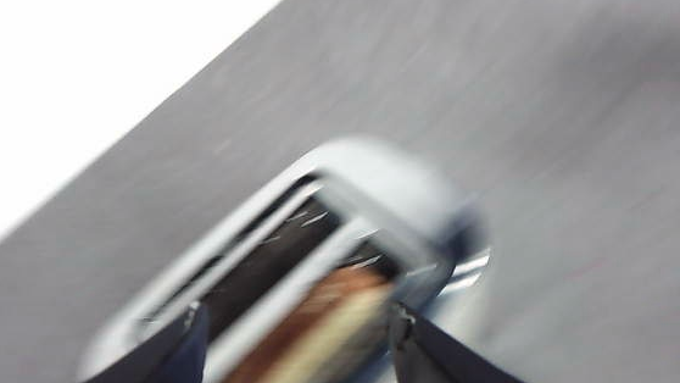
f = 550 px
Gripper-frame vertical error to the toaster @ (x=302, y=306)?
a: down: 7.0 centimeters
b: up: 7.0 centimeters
a

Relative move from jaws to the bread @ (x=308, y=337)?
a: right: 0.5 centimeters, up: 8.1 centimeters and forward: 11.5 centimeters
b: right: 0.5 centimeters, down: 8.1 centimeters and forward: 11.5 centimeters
b

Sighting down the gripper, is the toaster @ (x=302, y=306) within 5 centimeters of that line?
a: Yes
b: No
b

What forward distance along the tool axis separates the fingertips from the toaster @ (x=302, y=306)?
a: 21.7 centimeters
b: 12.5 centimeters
b

